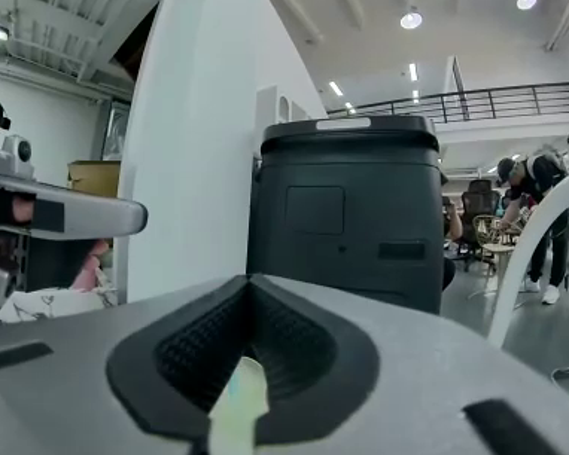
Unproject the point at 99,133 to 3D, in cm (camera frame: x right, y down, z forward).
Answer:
(-182.8, -84.2, 162.7)

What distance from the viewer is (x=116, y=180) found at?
1220 millimetres

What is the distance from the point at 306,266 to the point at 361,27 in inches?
274.11

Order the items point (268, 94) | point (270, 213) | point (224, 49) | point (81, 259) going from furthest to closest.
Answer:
point (268, 94), point (270, 213), point (224, 49), point (81, 259)

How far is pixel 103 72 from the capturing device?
186.5cm

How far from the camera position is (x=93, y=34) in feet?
4.122

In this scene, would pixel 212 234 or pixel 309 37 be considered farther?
pixel 309 37

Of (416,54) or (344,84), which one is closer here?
(416,54)

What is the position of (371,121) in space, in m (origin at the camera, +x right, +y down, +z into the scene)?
(0.216, -0.242, 0.488)

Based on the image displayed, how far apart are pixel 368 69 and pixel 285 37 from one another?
3.941 m

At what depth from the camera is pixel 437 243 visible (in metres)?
0.556

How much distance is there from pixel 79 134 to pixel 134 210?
3.869 meters

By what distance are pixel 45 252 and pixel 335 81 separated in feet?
24.216

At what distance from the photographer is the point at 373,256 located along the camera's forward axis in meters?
0.576

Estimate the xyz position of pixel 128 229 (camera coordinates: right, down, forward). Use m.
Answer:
(-0.111, 0.007, 0.143)

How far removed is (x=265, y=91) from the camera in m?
1.857

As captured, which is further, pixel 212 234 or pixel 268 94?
pixel 268 94

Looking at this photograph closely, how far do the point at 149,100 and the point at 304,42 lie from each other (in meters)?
6.599

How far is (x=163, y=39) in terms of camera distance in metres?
0.438

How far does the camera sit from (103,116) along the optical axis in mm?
1585

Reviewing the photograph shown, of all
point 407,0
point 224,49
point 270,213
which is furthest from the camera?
point 407,0

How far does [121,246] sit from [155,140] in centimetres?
98.2

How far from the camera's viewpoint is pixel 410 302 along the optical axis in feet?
1.851
